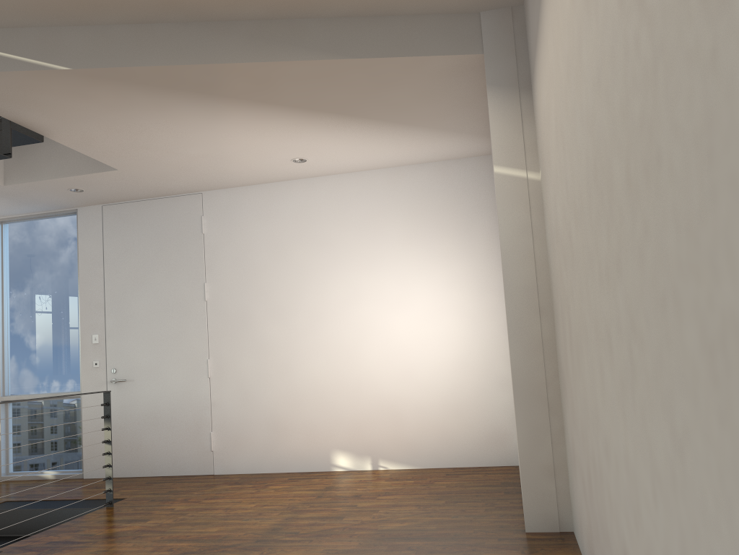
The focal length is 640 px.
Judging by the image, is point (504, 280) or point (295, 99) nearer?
point (504, 280)

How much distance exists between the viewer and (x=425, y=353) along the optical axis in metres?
4.60

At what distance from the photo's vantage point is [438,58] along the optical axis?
305 centimetres

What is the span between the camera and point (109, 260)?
5.19 meters

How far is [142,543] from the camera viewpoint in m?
3.04

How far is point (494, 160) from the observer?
117 inches

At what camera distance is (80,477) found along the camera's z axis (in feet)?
16.8

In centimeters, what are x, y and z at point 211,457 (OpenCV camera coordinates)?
(-120, 124, 487)

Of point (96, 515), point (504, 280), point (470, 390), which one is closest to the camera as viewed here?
point (504, 280)

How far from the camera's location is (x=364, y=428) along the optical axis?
183 inches

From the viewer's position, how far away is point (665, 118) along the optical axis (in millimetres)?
784

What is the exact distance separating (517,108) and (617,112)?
2.00 metres

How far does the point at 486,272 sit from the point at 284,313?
1536 mm

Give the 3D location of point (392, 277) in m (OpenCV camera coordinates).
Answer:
(0.17, -0.13, 4.69)

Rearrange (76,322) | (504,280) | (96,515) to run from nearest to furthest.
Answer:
(504,280) → (96,515) → (76,322)

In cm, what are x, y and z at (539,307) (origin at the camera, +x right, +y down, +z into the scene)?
(77, 6, 288)

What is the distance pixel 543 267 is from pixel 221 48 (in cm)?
178

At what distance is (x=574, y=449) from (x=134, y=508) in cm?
272

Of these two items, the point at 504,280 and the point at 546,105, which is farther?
the point at 504,280

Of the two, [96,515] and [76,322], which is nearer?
[96,515]

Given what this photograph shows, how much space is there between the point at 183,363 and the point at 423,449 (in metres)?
1.97

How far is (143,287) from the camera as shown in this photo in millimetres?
5110

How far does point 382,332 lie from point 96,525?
7.27 ft
